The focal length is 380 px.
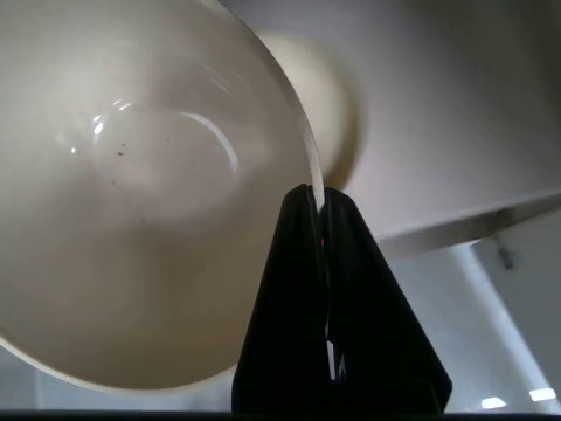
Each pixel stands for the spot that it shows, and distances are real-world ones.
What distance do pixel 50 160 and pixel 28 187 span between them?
0.053 ft

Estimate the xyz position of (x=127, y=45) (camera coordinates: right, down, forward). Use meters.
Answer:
(-0.066, -0.072, 0.165)

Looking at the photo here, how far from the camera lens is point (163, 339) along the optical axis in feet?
0.563

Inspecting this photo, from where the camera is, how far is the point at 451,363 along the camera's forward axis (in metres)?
0.589

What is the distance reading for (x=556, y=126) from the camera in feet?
0.782

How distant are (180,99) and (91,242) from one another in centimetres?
8.4

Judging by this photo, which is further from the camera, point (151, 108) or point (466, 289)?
point (466, 289)

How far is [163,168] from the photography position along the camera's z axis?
0.638 feet

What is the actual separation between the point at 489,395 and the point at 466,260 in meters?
0.207

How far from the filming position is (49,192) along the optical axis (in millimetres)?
187

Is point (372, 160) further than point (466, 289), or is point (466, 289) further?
point (466, 289)

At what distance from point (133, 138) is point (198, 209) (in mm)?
48

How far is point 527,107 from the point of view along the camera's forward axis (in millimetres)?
245

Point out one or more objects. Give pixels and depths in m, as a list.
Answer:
- bowl [116,187]: 0.198 m
- small dish [329,94]: 0.280 m

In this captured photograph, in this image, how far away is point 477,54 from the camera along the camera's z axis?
10.12 inches

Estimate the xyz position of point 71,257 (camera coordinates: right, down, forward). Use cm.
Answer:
(-10.1, 2.3, 18.6)

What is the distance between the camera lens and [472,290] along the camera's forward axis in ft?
1.980

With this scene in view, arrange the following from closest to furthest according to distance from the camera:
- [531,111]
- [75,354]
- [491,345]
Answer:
[75,354] → [531,111] → [491,345]
